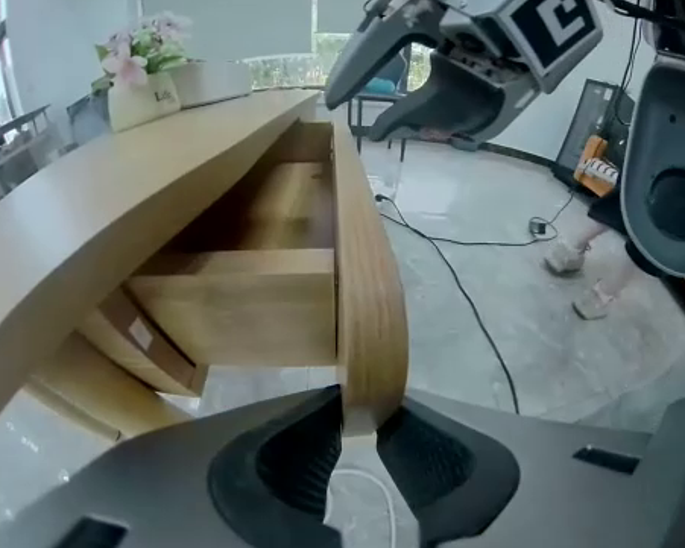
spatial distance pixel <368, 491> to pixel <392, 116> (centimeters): 52.9
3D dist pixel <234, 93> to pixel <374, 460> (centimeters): 82.6
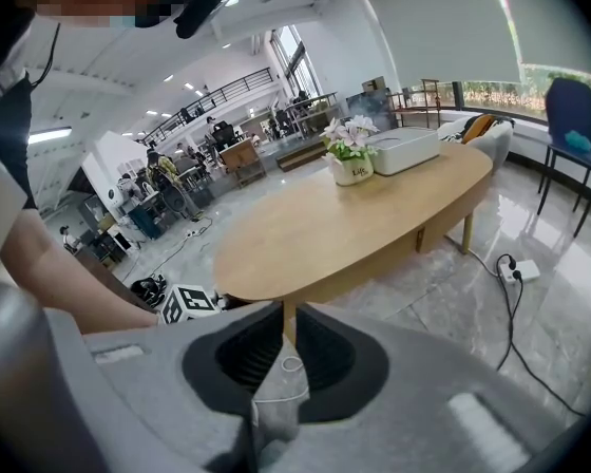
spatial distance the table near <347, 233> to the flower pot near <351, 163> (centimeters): 24.0
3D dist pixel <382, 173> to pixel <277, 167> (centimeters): 304.6
